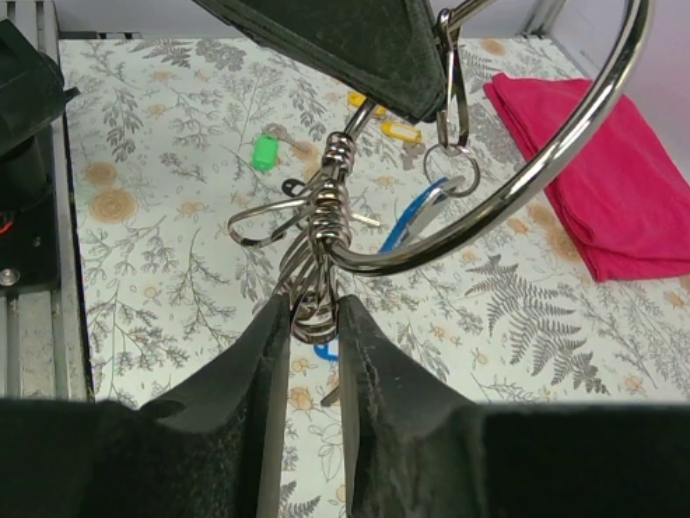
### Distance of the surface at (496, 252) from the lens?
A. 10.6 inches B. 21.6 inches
B

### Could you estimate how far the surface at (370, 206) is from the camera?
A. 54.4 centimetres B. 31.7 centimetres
A

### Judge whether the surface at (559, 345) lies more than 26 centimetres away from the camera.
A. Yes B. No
A

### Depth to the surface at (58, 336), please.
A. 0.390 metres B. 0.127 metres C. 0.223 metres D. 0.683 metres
A

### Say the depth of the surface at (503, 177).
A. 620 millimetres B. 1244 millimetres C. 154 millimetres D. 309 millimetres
A

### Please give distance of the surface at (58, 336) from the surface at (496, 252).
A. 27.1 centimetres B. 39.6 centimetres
B

